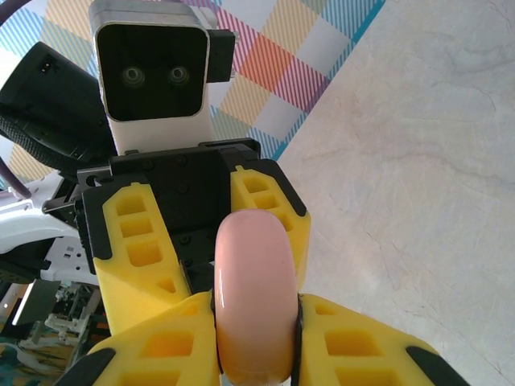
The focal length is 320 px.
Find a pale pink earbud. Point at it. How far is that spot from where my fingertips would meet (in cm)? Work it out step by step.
Where the fingertips would meet: at (258, 313), depth ~ 9.3 cm
Pale pink earbud: at (256, 305), depth ~ 7.2 cm
Ahead = object depth - fingertip depth = 7.2 - 9.3 = -2.1 cm
Right of the fingertips ~ -0.1 cm
Down from the fingertips ~ -1.0 cm
Straight-line distance = sqrt(ahead**2 + right**2 + down**2) = sqrt((-2.1)**2 + (-0.1)**2 + (-1.0)**2) = 2.3 cm
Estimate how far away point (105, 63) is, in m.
0.115
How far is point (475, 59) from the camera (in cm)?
36.0
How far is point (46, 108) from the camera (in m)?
0.186
